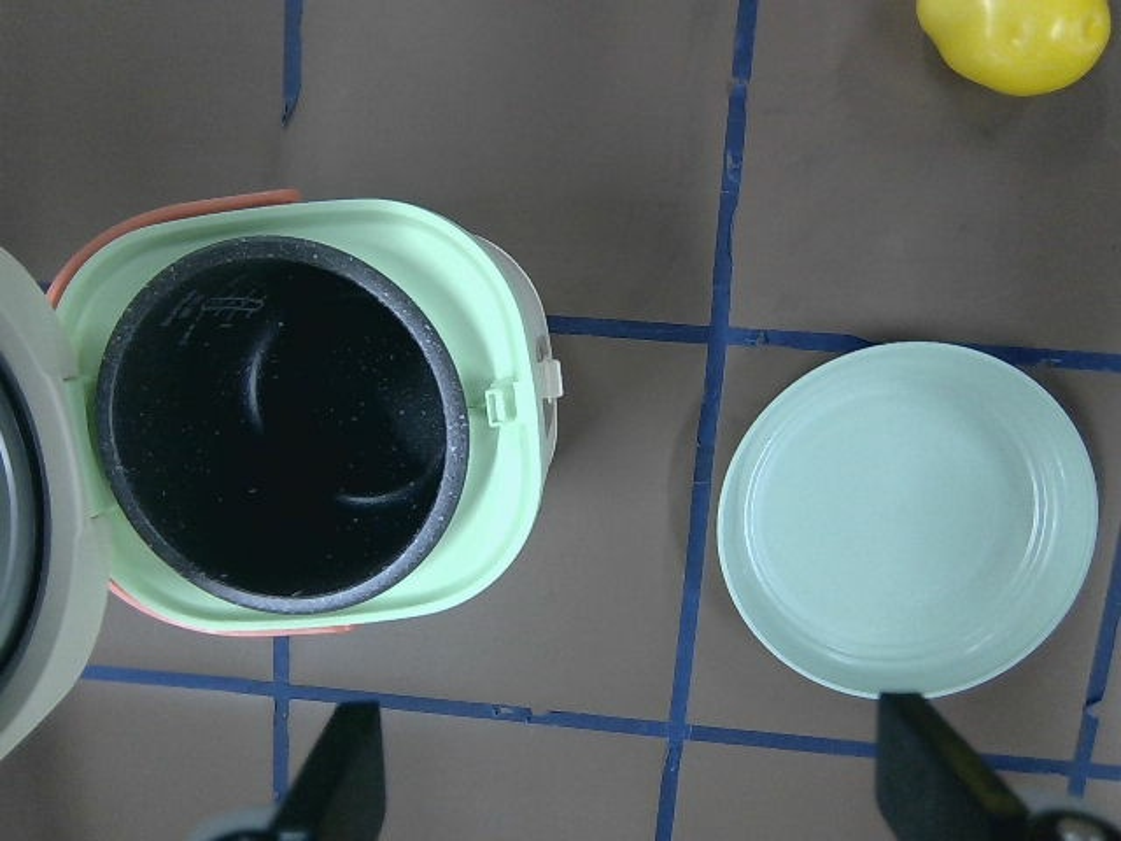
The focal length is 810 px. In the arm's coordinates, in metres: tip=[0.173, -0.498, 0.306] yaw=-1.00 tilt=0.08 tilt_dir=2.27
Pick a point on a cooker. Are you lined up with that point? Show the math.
Cooker: pixel (300, 431)
Where the gripper would land: (632, 465)
Error right in the image ~ -0.162 m
Error up in the image ~ 0.030 m
Image right, in the arm's axes = (cos(yaw), sin(yaw)) = (cos(-1.00), sin(-1.00)) = (0.540, -0.841)
Image up, in the arm's axes = (-sin(yaw), cos(yaw)) = (0.841, 0.540)
Move = error right * image right + error up * image up = -0.162 * (0.540, -0.841) + 0.030 * (0.841, 0.540) = (-0.062, 0.152) m
New position = tip + move = (0.173, -0.498) + (-0.062, 0.152) = (0.111, -0.346) m
Distance to move = sqrt((-0.062)**2 + 0.152**2) = 0.164 m
Lined up (within 0.02 m)? 0.164 >= 0.02, so no
